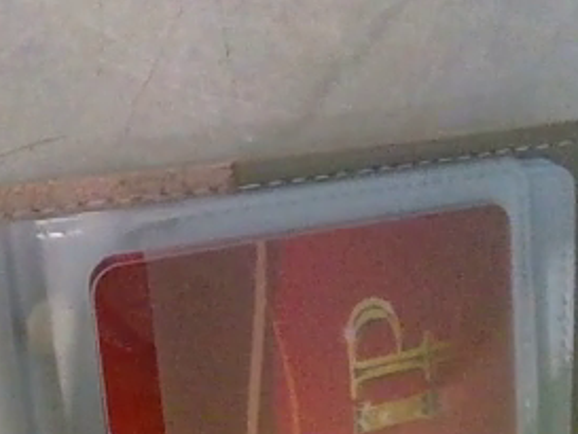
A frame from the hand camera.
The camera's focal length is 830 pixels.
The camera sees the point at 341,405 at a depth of 100 mm.
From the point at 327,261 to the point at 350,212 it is 7 mm.
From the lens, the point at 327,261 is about 99 mm away.
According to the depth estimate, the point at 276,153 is 105 mm from the camera.
